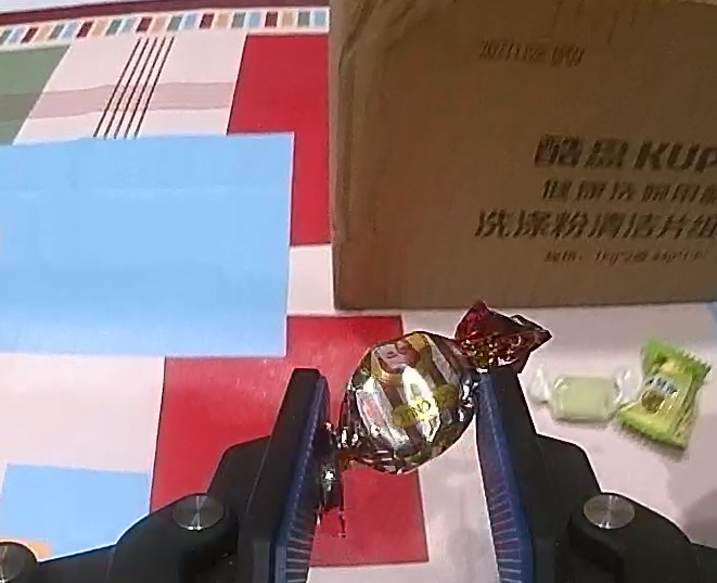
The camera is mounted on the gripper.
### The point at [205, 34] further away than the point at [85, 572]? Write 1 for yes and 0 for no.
1

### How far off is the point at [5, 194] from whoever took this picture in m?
0.322

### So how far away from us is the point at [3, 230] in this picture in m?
0.304

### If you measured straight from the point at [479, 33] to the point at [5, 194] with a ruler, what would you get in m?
0.269

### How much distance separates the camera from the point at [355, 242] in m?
0.242

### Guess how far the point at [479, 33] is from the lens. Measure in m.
0.178

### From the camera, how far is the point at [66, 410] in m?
0.242

